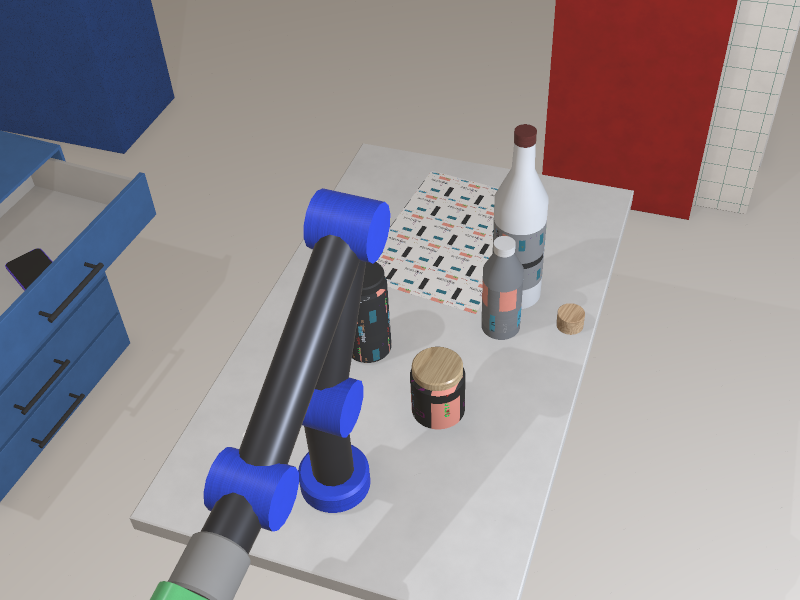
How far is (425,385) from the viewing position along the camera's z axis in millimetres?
1248

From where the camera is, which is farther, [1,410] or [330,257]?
[1,410]

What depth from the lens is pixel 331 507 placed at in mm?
1209

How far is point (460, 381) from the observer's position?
1264 millimetres

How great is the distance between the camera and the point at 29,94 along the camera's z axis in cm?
295.3

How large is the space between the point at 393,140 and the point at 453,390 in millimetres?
1844

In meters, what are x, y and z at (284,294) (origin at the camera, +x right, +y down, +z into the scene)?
(-0.181, -0.009, 1.508)

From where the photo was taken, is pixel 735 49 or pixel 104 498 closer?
pixel 104 498

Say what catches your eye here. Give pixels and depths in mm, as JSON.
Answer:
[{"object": "bottle", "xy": [524, 212], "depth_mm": 1330}]

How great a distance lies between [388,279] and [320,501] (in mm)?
434

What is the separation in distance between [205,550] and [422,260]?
72.5 cm

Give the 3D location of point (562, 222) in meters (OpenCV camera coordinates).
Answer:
(0.271, -0.129, 1.602)

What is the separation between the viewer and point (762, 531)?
1976mm

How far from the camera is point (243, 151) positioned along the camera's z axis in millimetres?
2985

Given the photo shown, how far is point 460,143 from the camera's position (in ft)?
9.73

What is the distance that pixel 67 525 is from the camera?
2.06 metres

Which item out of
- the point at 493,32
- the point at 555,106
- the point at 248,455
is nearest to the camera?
the point at 248,455

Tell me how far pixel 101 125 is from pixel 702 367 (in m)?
1.89
